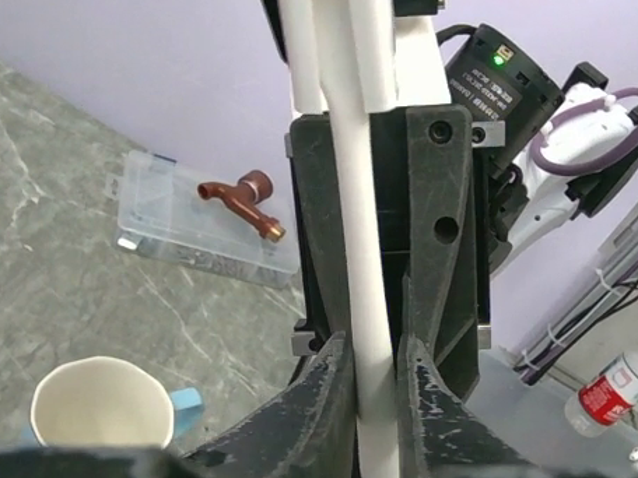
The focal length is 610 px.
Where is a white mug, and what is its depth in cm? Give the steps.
Pixel: (104, 406)
Endpoints: (33, 400), (202, 402)
Span in pixels = sqrt((202 - 33)^2 + (402 - 400)^2) = 169 px
Actual span ≈ 10.4 cm
Depth = focal length * actual span / span in pixels = 610 * 10.4 / 169 = 37.5 cm
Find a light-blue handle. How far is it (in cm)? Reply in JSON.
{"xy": [186, 399], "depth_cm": 41.4}
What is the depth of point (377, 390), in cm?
12.7
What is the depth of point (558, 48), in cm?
67.6
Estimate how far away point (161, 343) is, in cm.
57.2
